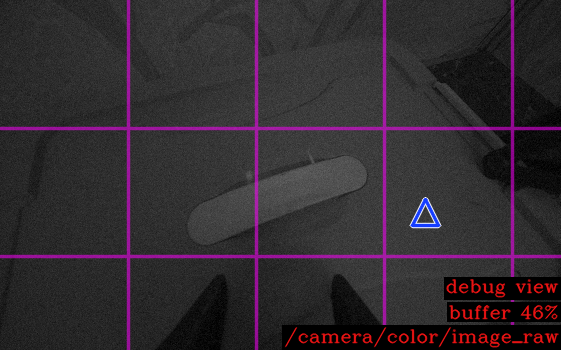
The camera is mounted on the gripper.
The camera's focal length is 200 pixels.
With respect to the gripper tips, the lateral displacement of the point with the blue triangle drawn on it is 9.2cm to the right.
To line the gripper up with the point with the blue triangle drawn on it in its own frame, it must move 1.3cm up.
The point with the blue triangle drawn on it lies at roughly 12.2cm from the camera.
